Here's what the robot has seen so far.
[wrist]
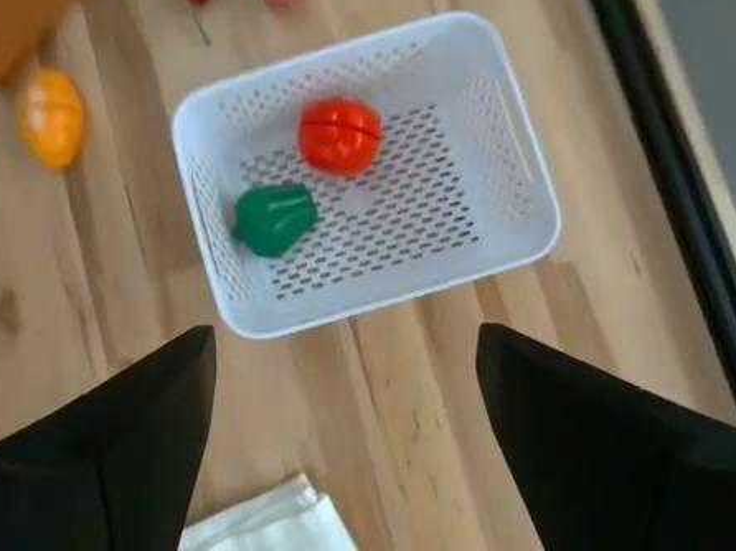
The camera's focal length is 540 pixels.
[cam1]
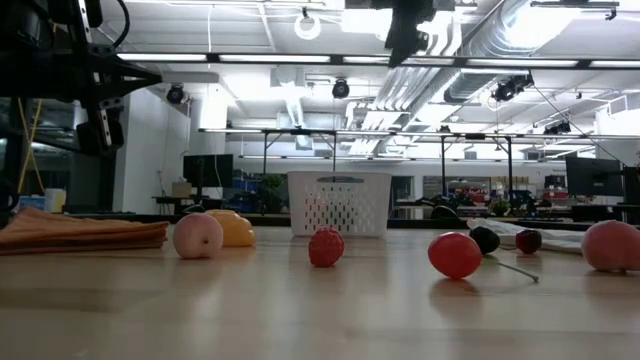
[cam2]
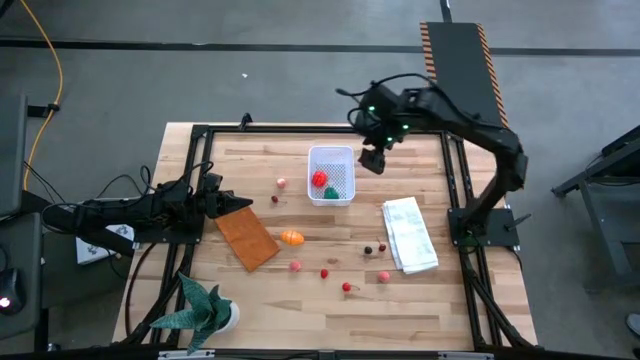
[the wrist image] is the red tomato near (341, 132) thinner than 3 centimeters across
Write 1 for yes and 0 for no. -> 0
